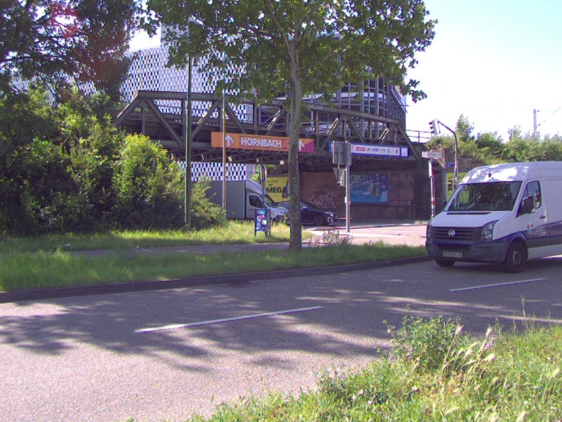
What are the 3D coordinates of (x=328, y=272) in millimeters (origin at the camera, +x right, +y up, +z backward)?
(1003, -1310, -11343)

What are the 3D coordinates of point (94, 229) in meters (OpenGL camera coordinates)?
(-7.80, -0.74, -19.75)

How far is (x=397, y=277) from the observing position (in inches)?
418

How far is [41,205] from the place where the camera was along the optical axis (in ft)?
62.7

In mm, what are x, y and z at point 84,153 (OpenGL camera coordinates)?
(-8913, 2515, -21395)

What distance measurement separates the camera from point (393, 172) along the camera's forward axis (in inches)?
1832

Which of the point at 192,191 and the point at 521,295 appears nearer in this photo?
the point at 521,295

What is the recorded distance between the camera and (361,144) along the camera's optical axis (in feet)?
138

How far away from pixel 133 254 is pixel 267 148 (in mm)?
24621

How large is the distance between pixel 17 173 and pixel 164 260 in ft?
39.3

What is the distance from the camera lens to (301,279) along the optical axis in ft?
34.0

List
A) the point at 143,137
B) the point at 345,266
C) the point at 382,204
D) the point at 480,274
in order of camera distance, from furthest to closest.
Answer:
the point at 382,204 > the point at 143,137 > the point at 345,266 > the point at 480,274

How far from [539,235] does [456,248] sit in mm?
1929

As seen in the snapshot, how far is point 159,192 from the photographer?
71.7ft

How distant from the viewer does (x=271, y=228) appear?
72.1ft

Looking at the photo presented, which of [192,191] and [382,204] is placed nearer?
[192,191]

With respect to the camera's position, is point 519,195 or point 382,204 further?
point 382,204

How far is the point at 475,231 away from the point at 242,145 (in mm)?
24479

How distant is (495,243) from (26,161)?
16.7 m

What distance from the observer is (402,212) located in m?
46.2

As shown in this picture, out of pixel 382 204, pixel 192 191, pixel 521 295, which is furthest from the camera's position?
pixel 382 204

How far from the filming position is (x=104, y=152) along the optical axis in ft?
73.6

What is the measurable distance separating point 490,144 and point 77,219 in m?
39.2
